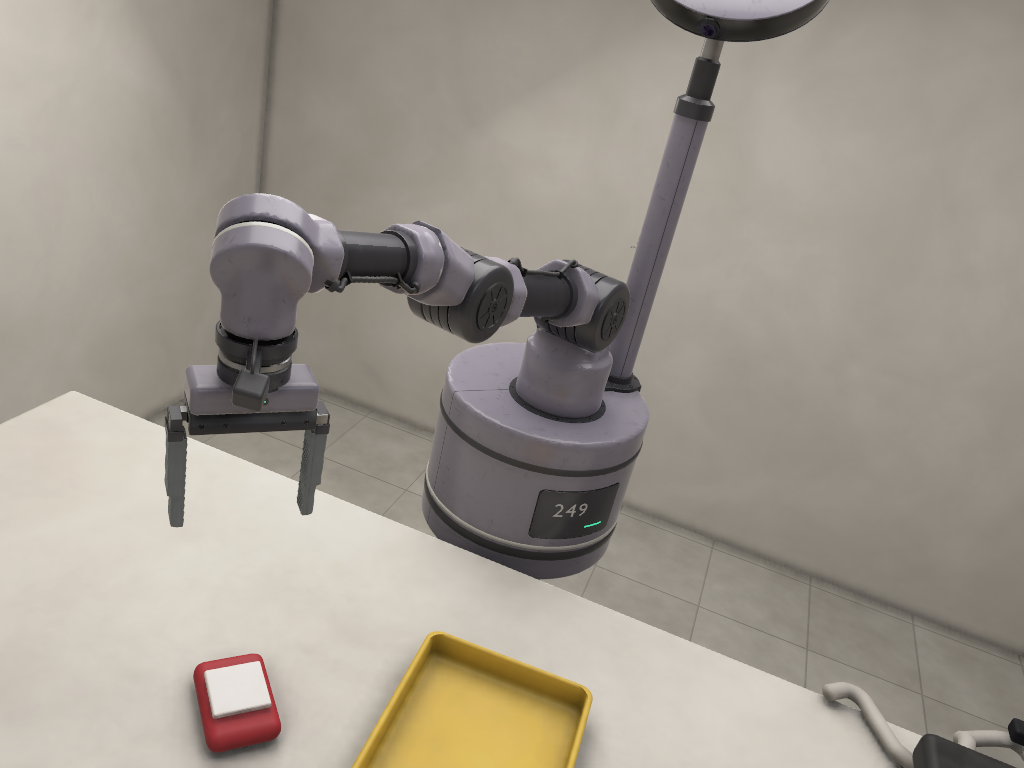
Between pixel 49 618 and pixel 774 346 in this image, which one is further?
pixel 774 346

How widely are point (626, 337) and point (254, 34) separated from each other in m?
1.84

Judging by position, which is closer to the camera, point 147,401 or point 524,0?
point 524,0

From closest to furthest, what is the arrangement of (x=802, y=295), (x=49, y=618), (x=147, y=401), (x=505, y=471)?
(x=49, y=618), (x=505, y=471), (x=802, y=295), (x=147, y=401)

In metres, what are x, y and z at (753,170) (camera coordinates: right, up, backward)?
(0.668, 0.591, -2.345)

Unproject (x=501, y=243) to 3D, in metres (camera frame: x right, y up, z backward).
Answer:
(-0.033, 0.443, -2.676)

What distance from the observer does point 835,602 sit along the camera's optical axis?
2641mm

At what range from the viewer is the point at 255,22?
101.93 inches

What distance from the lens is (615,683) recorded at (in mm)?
1125

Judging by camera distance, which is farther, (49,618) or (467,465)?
(467,465)

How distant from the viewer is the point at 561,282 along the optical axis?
116.4 cm

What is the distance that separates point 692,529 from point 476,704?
1.90 m

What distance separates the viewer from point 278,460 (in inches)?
105.92

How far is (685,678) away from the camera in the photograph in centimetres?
116.0

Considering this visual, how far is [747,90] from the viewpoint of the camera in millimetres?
2276

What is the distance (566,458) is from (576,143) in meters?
1.48

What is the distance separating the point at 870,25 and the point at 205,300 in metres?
2.14

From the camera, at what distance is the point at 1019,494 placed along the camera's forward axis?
2423mm

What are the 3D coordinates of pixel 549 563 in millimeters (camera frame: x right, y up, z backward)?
(60, -286, -1348)

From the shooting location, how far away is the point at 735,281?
247.3cm

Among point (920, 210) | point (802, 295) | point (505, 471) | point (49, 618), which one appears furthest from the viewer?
point (802, 295)

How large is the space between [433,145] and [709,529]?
4.998 feet

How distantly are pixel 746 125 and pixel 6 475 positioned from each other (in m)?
1.94
